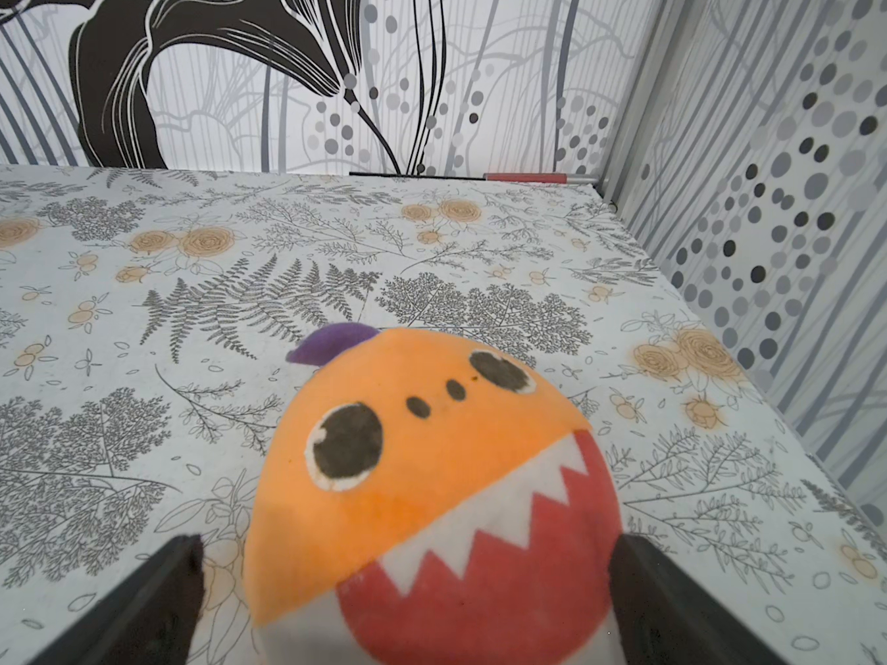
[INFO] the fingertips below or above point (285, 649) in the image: above
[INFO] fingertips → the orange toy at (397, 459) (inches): 0.9
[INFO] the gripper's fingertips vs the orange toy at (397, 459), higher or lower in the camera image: lower
